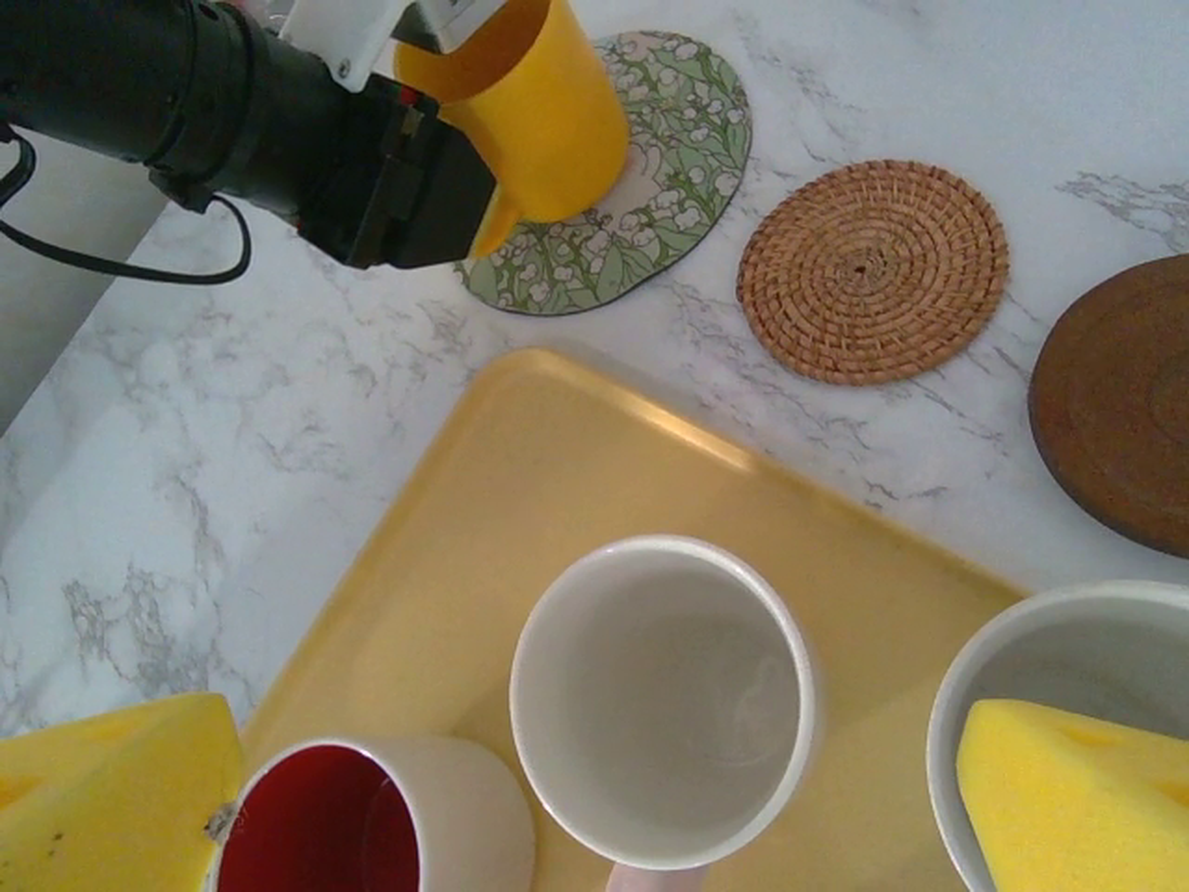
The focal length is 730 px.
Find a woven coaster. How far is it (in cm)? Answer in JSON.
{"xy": [874, 270], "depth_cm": 30.7}
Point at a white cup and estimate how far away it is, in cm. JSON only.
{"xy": [660, 697], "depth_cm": 26.8}
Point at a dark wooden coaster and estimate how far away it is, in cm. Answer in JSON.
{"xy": [1124, 409], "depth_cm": 25.1}
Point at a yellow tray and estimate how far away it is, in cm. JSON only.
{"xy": [428, 558], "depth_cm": 34.7}
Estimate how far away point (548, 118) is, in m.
0.317
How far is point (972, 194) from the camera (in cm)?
30.1
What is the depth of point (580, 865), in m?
0.275
